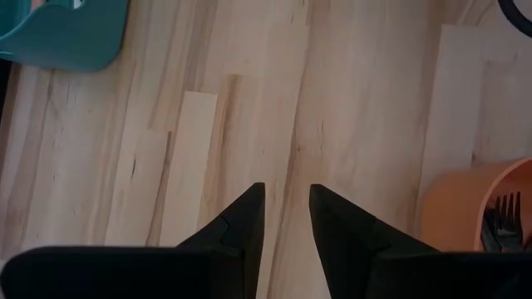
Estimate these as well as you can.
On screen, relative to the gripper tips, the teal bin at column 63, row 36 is higher.
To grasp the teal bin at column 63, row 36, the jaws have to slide left.
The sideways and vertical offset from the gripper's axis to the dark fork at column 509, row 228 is 8.6 inches right and 3.9 inches down.
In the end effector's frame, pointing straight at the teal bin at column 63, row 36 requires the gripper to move up.
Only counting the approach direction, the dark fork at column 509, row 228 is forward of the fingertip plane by 4.6 inches.
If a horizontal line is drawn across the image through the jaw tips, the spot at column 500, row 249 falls below it.
